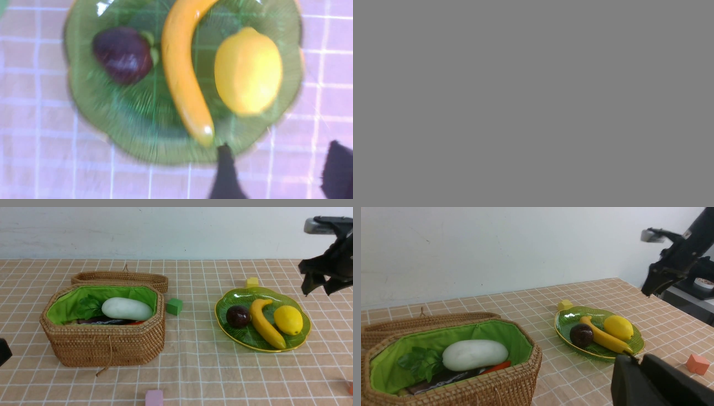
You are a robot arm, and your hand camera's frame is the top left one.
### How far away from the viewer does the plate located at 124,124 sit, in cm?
approximately 31.8 cm

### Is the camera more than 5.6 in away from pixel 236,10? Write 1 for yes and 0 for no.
1

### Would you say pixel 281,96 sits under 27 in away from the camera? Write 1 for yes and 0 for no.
1

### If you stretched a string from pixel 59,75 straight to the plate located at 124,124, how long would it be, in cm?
approximately 10.5 cm

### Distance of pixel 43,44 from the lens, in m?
approximately 0.323 m

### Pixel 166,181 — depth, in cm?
approximately 32.2 cm

